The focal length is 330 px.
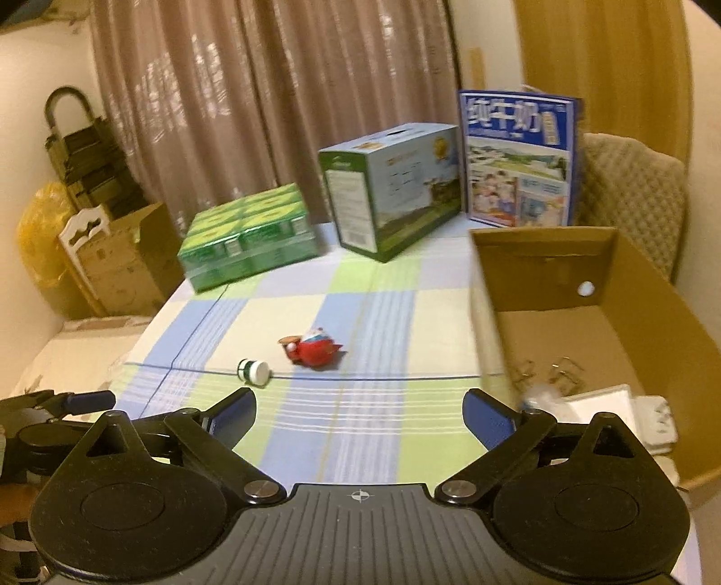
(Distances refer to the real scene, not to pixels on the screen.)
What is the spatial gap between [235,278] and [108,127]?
1.80 metres

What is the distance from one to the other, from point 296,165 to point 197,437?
154.7cm

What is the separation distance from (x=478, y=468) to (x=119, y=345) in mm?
1319

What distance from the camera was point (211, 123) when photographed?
1.35 metres

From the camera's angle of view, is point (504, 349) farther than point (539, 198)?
No

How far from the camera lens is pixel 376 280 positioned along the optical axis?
55.8 centimetres

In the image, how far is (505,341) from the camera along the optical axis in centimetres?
40.1

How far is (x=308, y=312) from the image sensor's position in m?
0.52

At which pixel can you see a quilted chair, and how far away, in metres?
[631,189], 0.528 metres

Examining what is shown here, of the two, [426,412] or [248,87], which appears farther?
[248,87]

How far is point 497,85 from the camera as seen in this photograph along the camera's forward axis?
674 millimetres

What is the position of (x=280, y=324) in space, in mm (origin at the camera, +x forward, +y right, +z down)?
(510, -122, 18)

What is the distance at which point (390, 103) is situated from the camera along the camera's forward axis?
1225 mm

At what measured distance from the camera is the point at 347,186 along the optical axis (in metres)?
0.54

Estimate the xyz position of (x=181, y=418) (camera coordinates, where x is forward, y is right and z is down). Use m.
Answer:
(0.083, -0.050, 0.030)

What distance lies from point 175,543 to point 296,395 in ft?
1.21

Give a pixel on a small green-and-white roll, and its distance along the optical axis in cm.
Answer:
[253,371], 40.5 cm

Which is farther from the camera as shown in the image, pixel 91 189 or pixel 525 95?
pixel 91 189

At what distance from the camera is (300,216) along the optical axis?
0.59 m

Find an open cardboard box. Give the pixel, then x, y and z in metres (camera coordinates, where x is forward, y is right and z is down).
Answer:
[563, 266], at (0.379, 0.264, -0.060)
